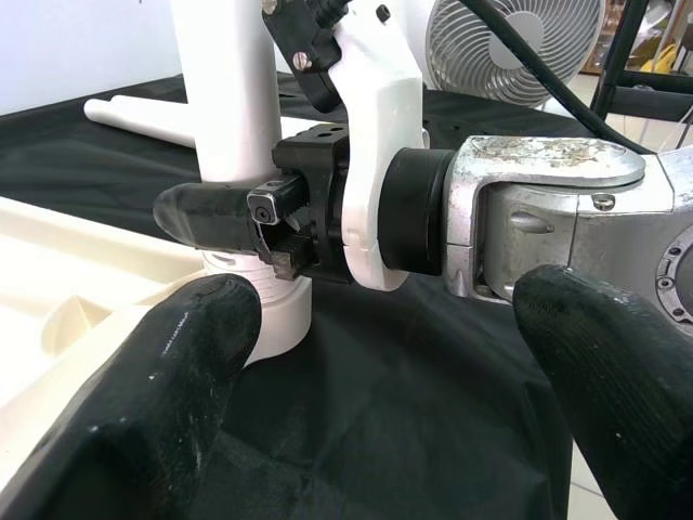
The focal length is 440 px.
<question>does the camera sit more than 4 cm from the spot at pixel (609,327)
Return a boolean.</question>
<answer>True</answer>
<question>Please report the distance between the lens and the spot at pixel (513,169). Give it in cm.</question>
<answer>12.6</answer>
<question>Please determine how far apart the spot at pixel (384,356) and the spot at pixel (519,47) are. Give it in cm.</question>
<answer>15.0</answer>
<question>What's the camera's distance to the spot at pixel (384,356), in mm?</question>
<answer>225</answer>
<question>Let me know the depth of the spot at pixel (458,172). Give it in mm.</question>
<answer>131</answer>
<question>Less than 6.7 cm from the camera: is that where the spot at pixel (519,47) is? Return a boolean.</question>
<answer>False</answer>
